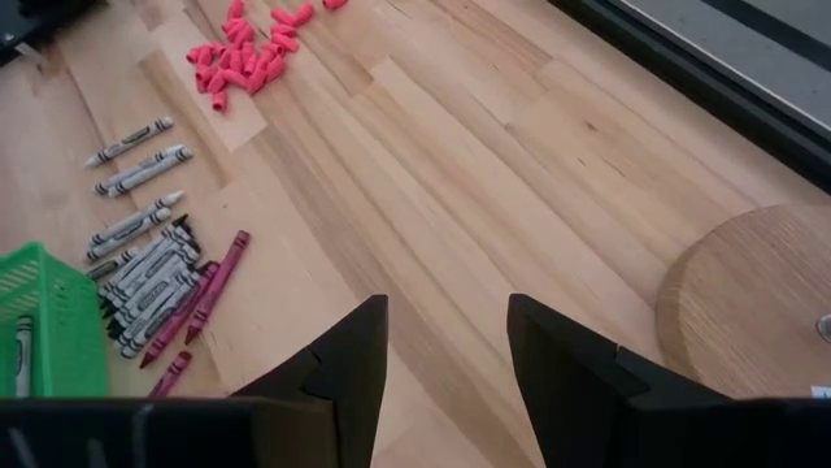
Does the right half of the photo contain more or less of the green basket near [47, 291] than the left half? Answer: less
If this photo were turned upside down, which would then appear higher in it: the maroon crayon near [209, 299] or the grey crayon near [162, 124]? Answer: the maroon crayon
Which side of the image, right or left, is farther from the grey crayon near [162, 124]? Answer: right
